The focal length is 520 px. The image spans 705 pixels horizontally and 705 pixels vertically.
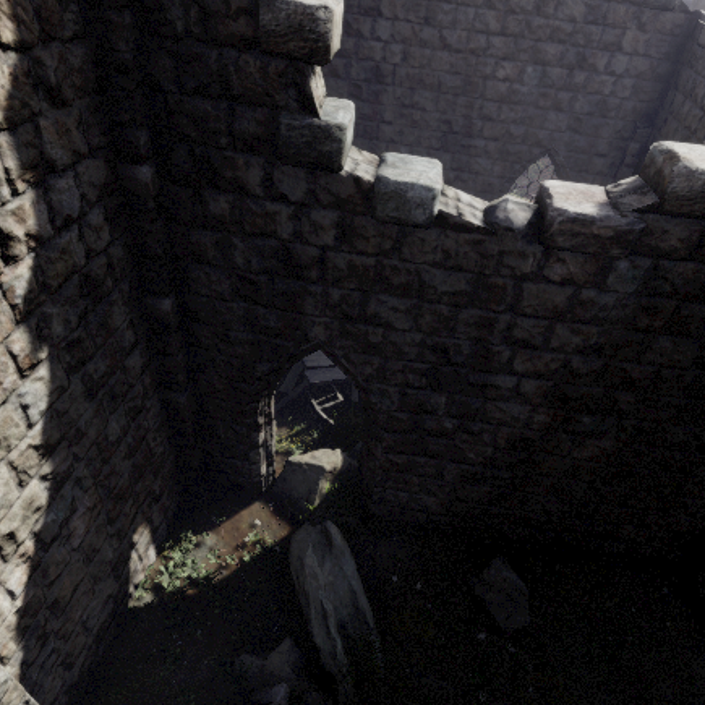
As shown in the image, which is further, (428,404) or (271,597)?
(271,597)

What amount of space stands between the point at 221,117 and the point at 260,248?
1455mm

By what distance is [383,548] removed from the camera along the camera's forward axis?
29.5 ft

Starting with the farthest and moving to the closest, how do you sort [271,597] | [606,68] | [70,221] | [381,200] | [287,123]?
[606,68]
[271,597]
[381,200]
[287,123]
[70,221]

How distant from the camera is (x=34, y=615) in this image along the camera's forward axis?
207 inches

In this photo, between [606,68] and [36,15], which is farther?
[606,68]

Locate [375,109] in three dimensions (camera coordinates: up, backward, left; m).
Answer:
(6.43, -13.60, -0.61)

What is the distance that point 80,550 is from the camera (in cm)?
592

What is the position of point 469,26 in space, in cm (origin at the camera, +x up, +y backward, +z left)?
(771, -1211, -277)

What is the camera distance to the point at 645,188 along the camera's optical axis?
17.5ft

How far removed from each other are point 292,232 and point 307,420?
5.73m

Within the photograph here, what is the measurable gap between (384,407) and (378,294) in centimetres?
190

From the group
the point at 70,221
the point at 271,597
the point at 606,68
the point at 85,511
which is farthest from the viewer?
the point at 606,68

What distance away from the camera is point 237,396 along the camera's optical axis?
7.73 metres

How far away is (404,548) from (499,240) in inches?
229

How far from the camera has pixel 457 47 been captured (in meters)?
12.4

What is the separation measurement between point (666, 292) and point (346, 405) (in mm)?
6910

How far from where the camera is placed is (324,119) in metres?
5.10

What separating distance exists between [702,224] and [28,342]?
6.47 metres

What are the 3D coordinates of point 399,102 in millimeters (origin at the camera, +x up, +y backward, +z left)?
(6509, -13402, -1238)

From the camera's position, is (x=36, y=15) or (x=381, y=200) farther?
(x=381, y=200)

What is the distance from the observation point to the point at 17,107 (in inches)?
154

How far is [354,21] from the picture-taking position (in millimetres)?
12410
